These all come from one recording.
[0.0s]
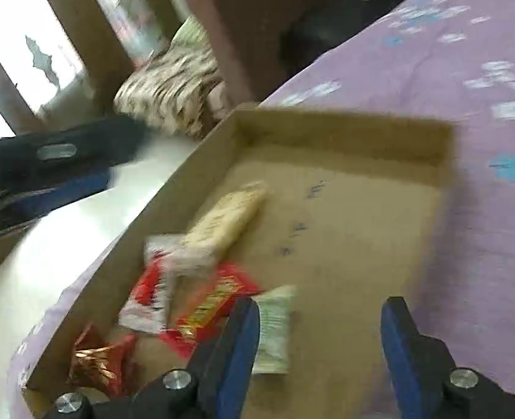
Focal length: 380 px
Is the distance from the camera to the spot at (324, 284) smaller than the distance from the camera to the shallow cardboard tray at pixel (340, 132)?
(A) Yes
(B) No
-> A
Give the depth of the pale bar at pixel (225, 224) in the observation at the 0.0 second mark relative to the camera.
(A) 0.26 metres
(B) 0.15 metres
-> A
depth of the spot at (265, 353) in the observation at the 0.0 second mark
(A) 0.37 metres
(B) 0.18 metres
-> B
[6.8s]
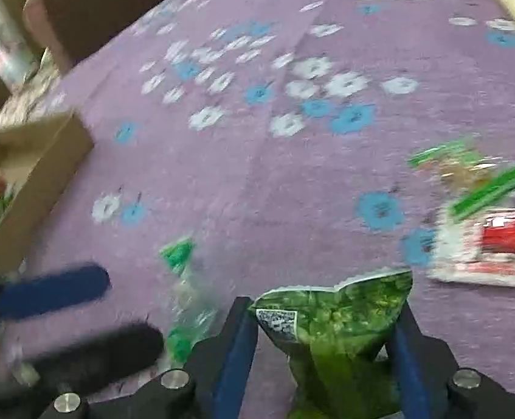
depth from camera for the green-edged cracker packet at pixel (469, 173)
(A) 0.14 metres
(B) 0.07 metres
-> A
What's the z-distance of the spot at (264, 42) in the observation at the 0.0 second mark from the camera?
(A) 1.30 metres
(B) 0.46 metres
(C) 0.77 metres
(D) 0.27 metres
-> A
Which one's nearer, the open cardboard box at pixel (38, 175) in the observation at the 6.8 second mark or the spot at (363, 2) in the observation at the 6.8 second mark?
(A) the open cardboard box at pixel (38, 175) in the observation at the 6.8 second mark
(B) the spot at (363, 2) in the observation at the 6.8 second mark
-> A
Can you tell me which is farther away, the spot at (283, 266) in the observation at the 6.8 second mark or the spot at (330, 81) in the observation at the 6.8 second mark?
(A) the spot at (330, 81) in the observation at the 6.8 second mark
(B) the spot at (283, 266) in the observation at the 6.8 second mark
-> A
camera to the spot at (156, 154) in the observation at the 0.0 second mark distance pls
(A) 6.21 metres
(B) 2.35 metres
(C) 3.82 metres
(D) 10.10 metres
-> B
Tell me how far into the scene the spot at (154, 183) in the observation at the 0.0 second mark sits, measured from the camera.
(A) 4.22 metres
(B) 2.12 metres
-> B
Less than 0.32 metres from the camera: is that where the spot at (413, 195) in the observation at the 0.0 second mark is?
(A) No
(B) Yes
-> B
